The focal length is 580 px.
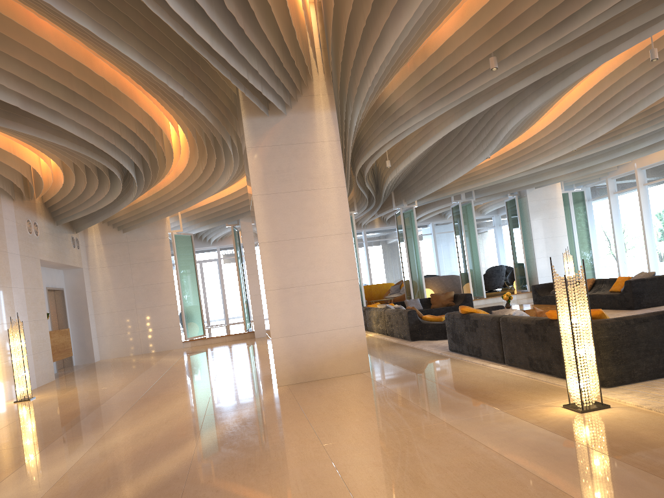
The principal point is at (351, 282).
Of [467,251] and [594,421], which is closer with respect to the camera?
[594,421]

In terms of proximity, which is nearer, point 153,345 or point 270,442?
point 270,442

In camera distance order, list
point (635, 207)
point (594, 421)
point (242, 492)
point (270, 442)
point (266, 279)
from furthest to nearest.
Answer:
1. point (635, 207)
2. point (266, 279)
3. point (270, 442)
4. point (594, 421)
5. point (242, 492)

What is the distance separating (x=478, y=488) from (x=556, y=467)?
513mm

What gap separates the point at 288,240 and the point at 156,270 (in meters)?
10.3

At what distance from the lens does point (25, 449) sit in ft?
18.6

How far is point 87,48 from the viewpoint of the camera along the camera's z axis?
19.8 feet

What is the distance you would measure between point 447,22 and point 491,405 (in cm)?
451

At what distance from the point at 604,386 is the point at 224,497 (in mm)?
3307

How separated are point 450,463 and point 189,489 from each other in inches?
66.9

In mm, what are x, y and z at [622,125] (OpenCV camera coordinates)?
(5730, -3323, 12192)

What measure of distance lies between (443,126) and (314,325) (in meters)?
4.31

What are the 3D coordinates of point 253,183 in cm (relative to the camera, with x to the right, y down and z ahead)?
(-128, -129, 747)

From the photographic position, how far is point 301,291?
7.55 metres

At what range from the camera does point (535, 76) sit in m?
7.46

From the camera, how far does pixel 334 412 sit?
17.9ft

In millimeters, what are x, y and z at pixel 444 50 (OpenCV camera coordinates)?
(1150, -2880, 7141)

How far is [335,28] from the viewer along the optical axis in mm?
6776

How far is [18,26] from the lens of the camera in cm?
539

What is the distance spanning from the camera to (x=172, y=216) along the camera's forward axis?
1734 cm

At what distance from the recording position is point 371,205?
59.4ft

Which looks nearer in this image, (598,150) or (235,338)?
(598,150)

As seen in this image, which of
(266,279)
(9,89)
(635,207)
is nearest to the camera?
(9,89)
